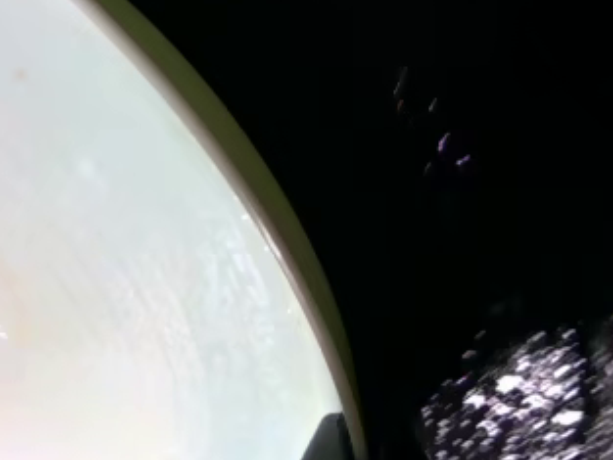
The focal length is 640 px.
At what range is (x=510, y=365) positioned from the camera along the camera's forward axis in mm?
95

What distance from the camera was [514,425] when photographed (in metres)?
0.10

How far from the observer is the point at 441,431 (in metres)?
0.10

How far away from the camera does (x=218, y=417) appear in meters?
0.12

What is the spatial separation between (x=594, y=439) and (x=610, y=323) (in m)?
0.02

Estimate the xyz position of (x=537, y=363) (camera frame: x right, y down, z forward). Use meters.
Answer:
(0.035, 0.020, 0.093)

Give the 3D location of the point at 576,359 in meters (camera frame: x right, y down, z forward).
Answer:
(0.040, 0.019, 0.091)

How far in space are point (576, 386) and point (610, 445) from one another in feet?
0.04

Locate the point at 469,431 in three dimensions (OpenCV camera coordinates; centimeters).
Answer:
(2.7, 3.3, 10.3)

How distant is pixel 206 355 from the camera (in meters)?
0.11

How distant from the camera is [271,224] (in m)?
0.09

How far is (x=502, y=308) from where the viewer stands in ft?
0.30

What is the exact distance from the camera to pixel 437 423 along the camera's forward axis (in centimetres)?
10.5

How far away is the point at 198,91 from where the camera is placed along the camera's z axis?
8.9cm

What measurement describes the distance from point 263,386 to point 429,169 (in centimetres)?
4.7
